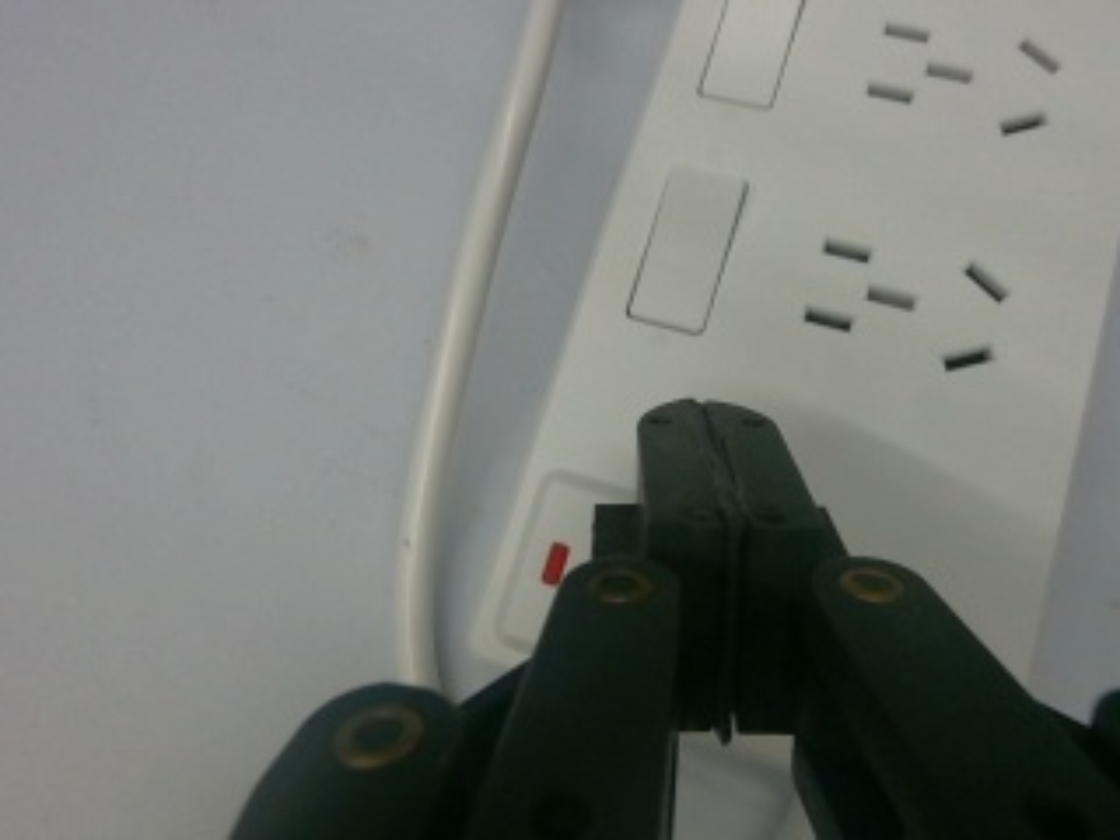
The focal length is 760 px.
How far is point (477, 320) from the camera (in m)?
0.138
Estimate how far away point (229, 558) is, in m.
0.153
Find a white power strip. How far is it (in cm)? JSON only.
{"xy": [859, 253], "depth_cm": 12.8}
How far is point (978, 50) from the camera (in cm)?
13.5
